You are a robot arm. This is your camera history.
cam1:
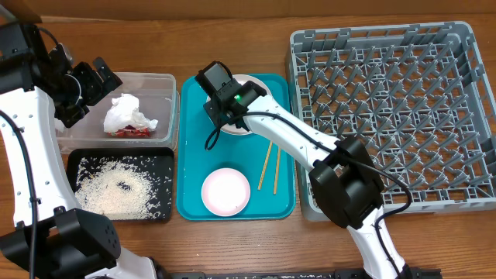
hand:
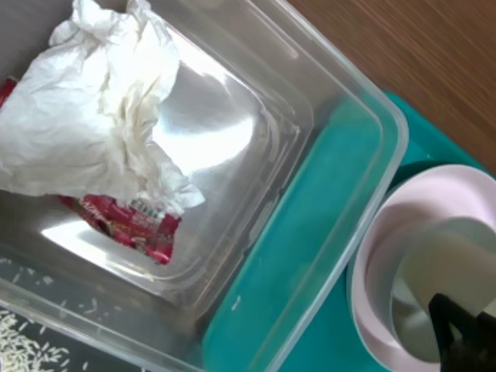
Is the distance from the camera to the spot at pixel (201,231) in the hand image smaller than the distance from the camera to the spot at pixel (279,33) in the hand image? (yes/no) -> no
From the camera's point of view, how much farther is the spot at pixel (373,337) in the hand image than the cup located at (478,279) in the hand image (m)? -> around 0.085 meters
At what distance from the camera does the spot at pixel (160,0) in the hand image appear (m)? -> around 0.293 meters
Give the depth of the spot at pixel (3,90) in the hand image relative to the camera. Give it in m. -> around 0.253 meters
